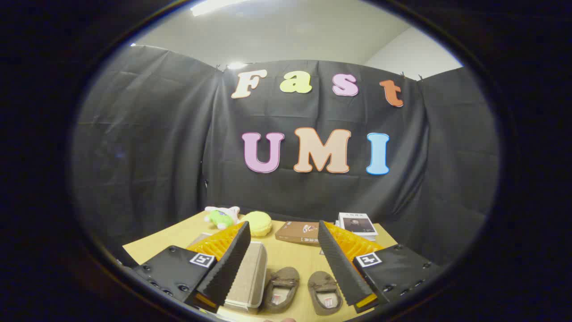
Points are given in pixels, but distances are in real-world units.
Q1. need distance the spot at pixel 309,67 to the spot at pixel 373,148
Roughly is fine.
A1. 35 in.

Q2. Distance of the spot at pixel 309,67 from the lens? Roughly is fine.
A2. 36 in.

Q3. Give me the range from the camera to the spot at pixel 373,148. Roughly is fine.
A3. 35 in.

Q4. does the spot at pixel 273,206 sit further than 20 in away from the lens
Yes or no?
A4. Yes.

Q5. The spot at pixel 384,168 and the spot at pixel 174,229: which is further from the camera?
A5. The spot at pixel 384,168.

